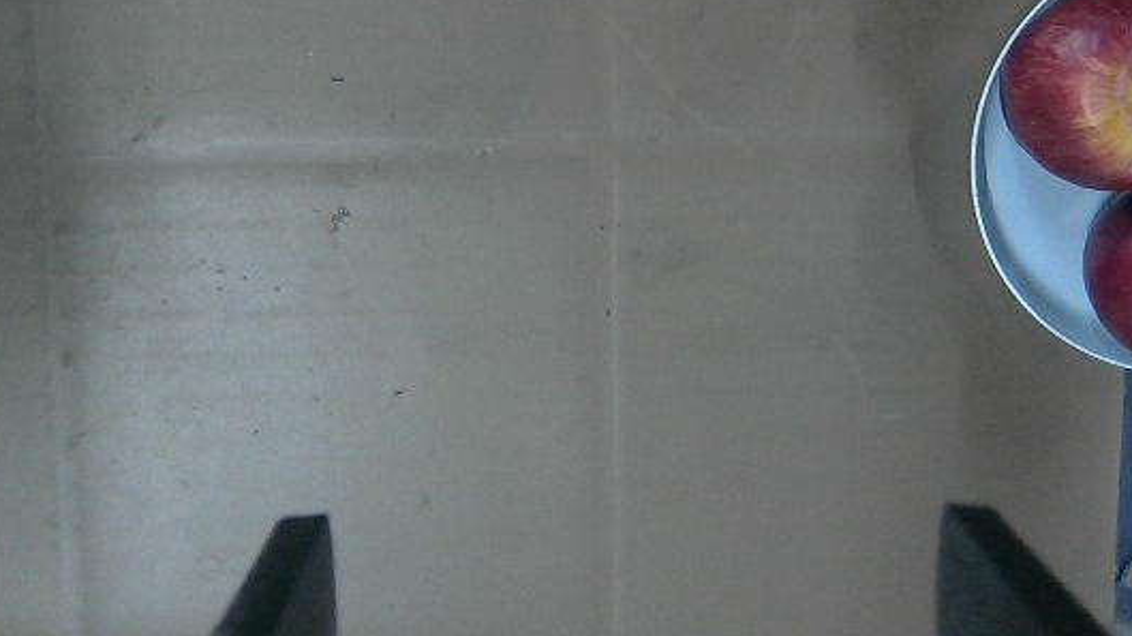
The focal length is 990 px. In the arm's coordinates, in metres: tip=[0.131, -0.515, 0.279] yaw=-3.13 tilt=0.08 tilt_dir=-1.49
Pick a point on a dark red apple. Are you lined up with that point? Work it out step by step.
Dark red apple: pixel (1120, 78)
Going straight down, the gripper lands at: (593, 293)
Error right in the image ≈ 0.192 m
Error up in the image ≈ 0.085 m
Image right, in the arm's axes = (cos(yaw), sin(yaw)) = (cos(-3.13), sin(-3.13)) = (-1.000, -0.012)
Image up, in the arm's axes = (-sin(yaw), cos(yaw)) = (0.012, -1.000)
Move = error right * image right + error up * image up = 0.192 * (-1.000, -0.012) + 0.085 * (0.012, -1.000) = (-0.191, -0.087) m
New position = tip + move = (0.131, -0.515) + (-0.191, -0.087) = (-0.060, -0.602) m
Distance to move = sqrt((-0.191)^2 + (-0.087)^2) = 0.210 m
Lined up (within 0.02 m)? 0.210 >= 0.02, so no
